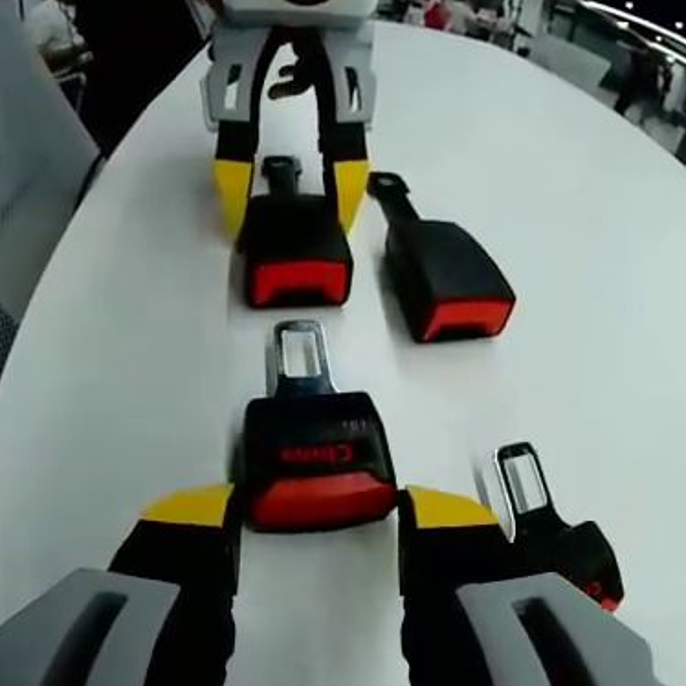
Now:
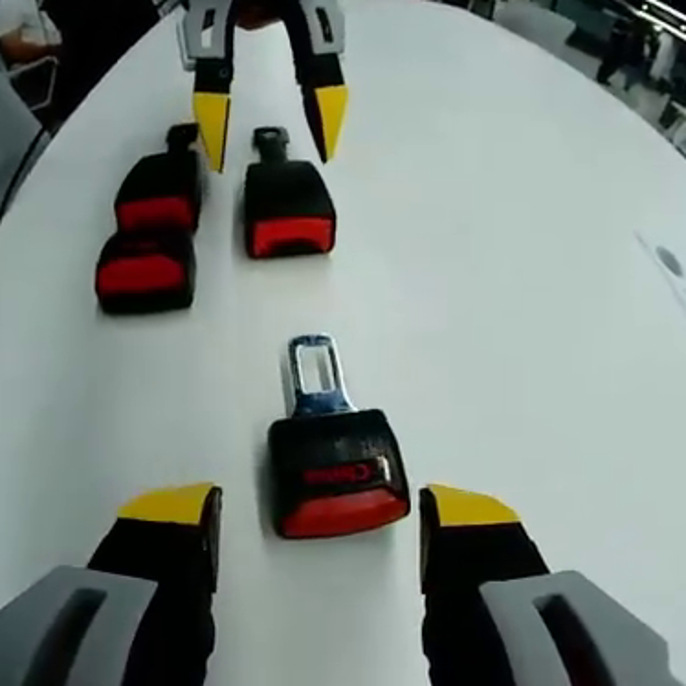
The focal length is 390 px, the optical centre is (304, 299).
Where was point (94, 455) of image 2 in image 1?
[255, 609]
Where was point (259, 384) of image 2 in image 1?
hidden
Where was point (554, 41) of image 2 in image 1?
[589, 81]
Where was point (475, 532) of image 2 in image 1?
on the gripper
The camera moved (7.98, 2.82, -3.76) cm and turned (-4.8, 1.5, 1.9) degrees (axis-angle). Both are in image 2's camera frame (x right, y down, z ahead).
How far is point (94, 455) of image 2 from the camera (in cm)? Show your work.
Match in image 1: (255, 609)
Lens distortion: too large to triangulate
Estimated depth ≈ 14.9 cm
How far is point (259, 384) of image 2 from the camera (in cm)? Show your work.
Match in image 1: hidden, so can't triangulate
Estimated depth ≈ 17.9 cm
